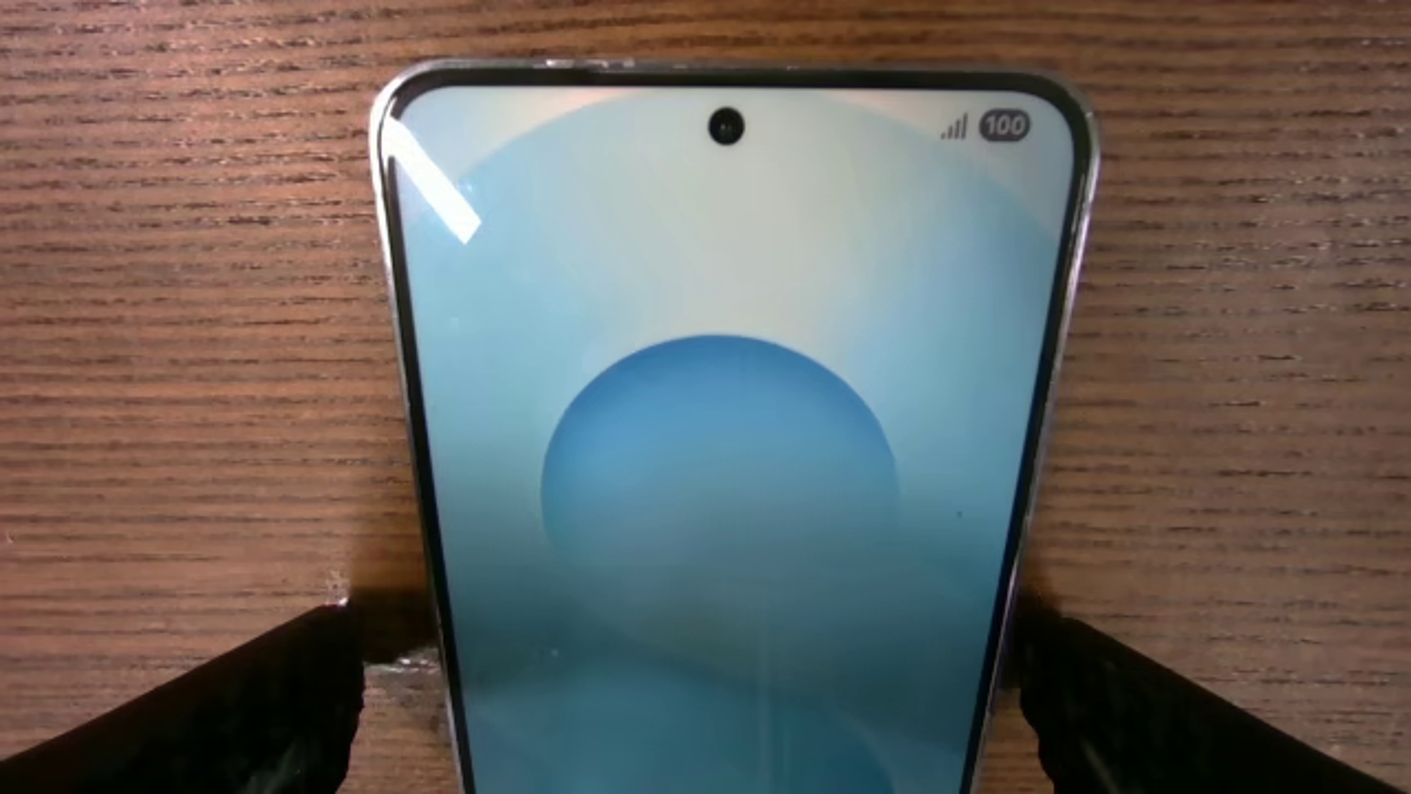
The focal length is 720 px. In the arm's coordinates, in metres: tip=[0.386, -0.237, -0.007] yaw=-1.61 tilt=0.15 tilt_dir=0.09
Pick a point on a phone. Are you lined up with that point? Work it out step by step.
Phone: pixel (733, 263)
Spot straight below the gripper: (699, 651)
Offset right in the picture ~ 0.003 m
Offset up in the picture ~ 0.052 m
Picture right, in the arm's axes = (cos(yaw), sin(yaw)) = (cos(-1.61), sin(-1.61)) = (-0.039, -0.999)
Picture up, in the arm's axes = (-sin(yaw), cos(yaw)) = (0.999, -0.039)
Move = offset right * picture right + offset up * picture up = 0.003 * (-0.039, -0.999) + 0.052 * (0.999, -0.039) = (0.052, -0.005) m
Target = tip + move = (0.386, -0.237) + (0.052, -0.005) = (0.438, -0.242) m
Length of the move = sqrt(0.052**2 + (-0.005)**2) = 0.052 m
Lined up (within 0.02 m)? 0.052 >= 0.02, so no
